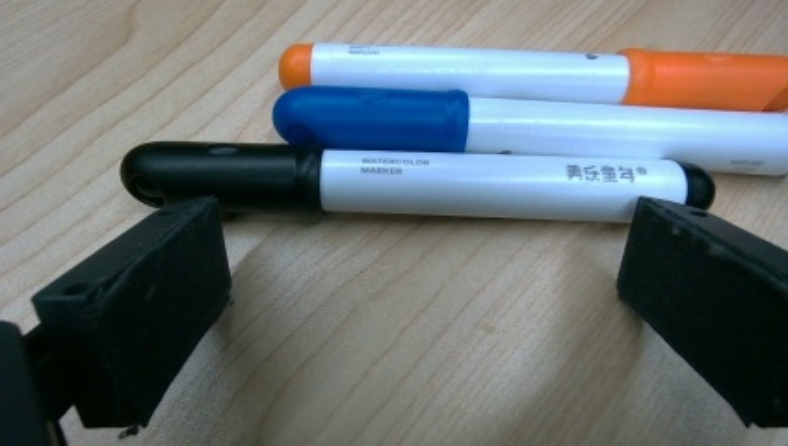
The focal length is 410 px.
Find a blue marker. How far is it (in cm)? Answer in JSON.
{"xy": [519, 127], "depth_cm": 9.6}
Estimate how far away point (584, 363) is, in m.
0.090
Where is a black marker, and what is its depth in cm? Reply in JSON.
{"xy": [419, 183], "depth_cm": 8.9}
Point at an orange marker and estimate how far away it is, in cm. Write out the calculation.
Position in the image: (539, 75)
Edge pixels: (532, 99), (534, 52)
Size in pixels = √((534 − 532)² + (99 − 52)²) = 47 px
Physical size ≈ 1.2 cm
Depth = focal length × physical size ÷ size in pixels = 410 × 1.2 ÷ 47 = 10.5 cm
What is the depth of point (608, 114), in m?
0.097
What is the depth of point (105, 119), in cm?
11.3
